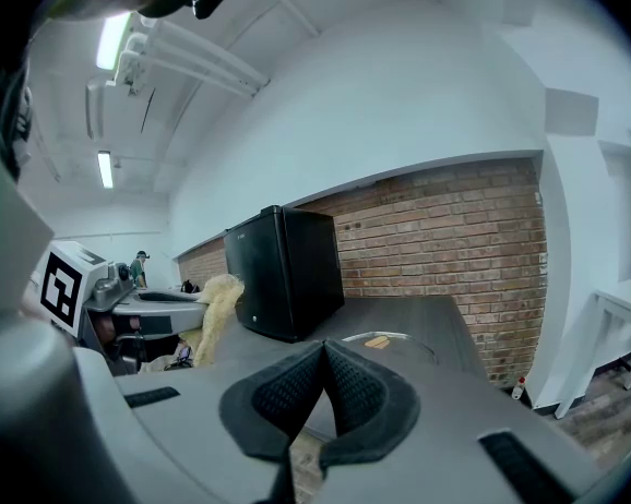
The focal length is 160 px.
Q: closest to cam between the spot at (292, 177) and the spot at (238, 204)?
A: Closer: the spot at (292, 177)
Q: Depth check: which is nearer the camera, the spot at (421, 297) or the spot at (348, 244)?
A: Pretty sure it's the spot at (421, 297).
Q: what is distance of the spot at (432, 184) to the camera
A: The spot at (432, 184) sits about 722 mm away.
Q: Would you say the spot at (284, 314) is behind the spot at (468, 314), depth-wise, from the camera's view?
A: no
Q: If you measured straight from the spot at (348, 244) to the spot at (238, 204) with a ruler, what would you get?
A: Close to 1076 mm.
